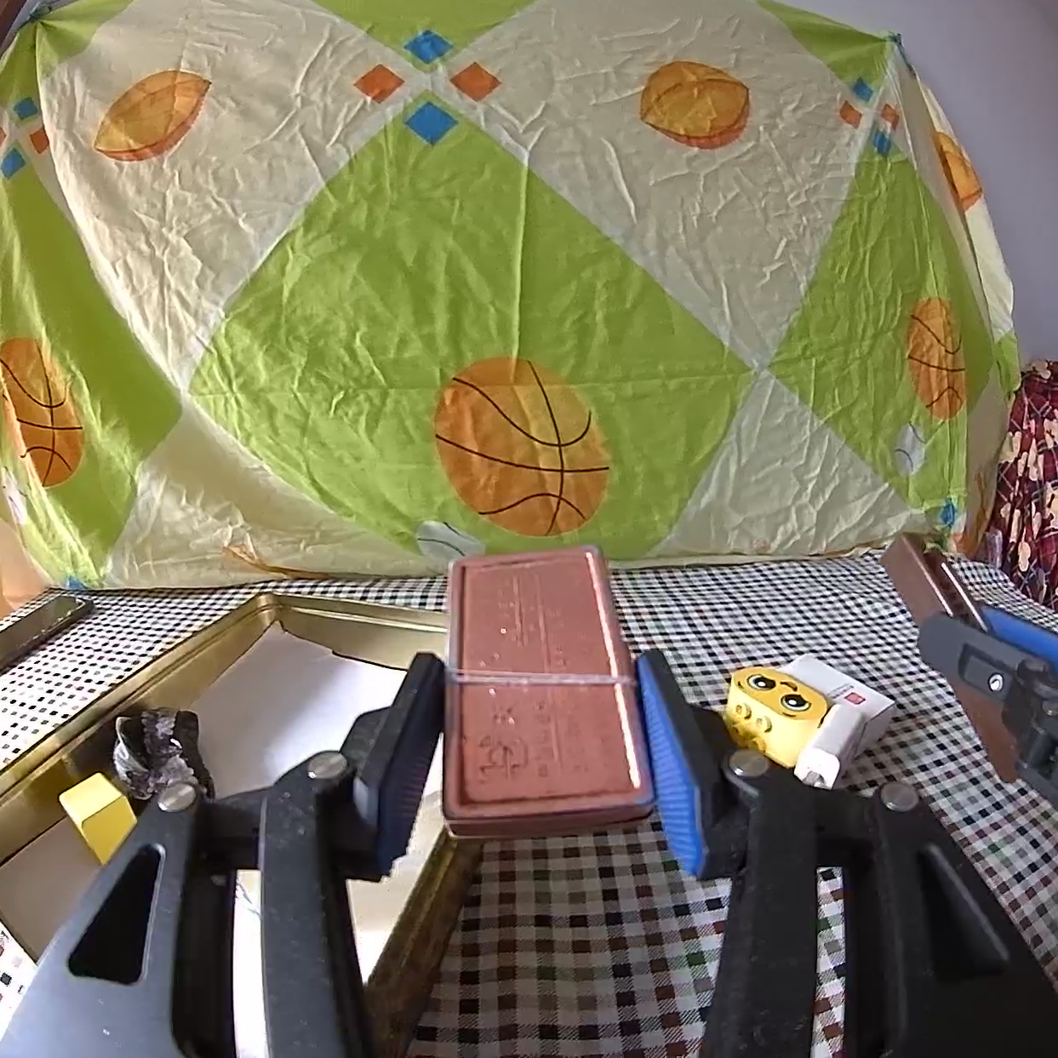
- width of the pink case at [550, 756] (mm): 41
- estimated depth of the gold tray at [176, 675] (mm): 246
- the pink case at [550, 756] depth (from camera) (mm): 99
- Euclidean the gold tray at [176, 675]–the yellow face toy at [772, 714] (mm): 337
